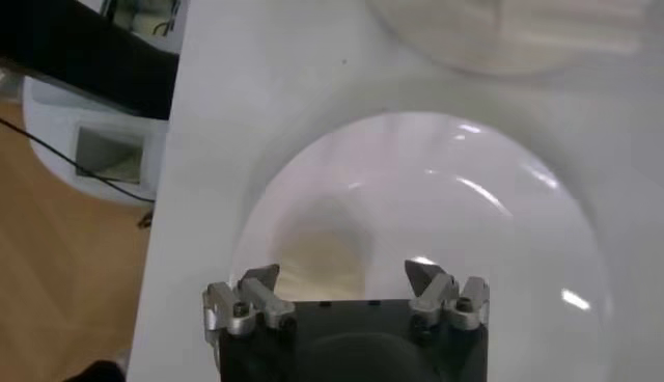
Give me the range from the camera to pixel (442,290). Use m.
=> 0.167 metres
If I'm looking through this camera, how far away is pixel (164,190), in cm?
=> 31.7 centimetres
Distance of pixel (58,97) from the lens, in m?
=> 0.842 metres
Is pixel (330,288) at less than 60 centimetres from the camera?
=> yes
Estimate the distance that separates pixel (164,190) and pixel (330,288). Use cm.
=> 17.8 centimetres
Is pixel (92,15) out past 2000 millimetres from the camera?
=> no
